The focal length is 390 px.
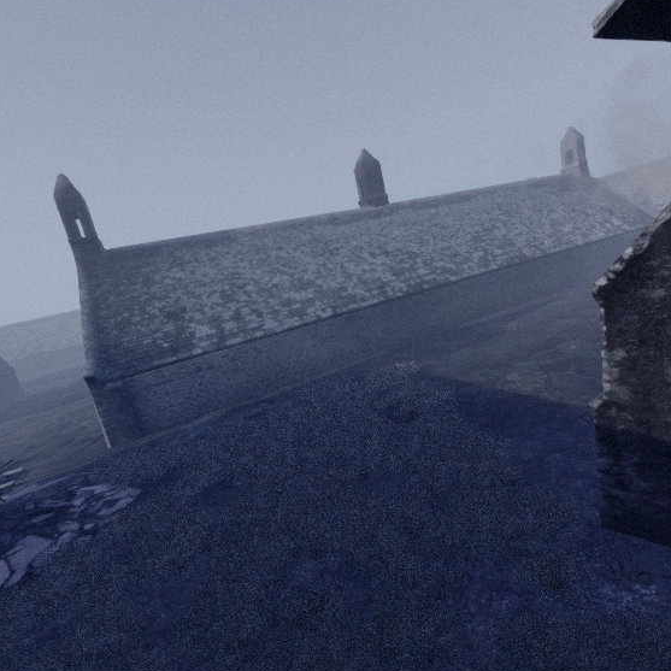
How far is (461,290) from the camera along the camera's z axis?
80.8ft

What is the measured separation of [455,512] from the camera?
269 inches

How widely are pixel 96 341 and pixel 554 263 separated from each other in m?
29.3

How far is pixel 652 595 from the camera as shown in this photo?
16.3 ft

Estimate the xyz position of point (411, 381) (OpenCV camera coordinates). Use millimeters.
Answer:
(3211, 1938, 16051)

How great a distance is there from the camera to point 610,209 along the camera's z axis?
33403 millimetres

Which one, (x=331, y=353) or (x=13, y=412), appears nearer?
(x=331, y=353)

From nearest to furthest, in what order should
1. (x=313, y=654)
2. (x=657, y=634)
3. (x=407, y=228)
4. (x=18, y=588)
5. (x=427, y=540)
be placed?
(x=657, y=634) → (x=313, y=654) → (x=427, y=540) → (x=18, y=588) → (x=407, y=228)

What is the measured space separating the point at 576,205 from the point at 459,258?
15517 mm

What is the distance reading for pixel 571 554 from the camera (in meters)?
5.71

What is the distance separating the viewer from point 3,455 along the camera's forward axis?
19602mm

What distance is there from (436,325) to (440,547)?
18726mm

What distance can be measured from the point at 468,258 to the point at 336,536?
22741 mm

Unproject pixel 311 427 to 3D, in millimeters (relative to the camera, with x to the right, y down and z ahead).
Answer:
(-830, 3244, 13516)

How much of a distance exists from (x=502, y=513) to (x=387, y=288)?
56.5ft

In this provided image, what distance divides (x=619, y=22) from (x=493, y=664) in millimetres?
8075

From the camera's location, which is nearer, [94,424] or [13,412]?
[94,424]

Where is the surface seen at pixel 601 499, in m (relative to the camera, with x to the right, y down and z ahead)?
(4.40, 2.71, 6.16)

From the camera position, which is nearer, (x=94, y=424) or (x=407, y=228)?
(x=94, y=424)

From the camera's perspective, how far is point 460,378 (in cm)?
1495

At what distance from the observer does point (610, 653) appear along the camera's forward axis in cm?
394

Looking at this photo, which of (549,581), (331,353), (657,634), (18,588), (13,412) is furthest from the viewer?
(13,412)

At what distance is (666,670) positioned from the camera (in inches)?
158
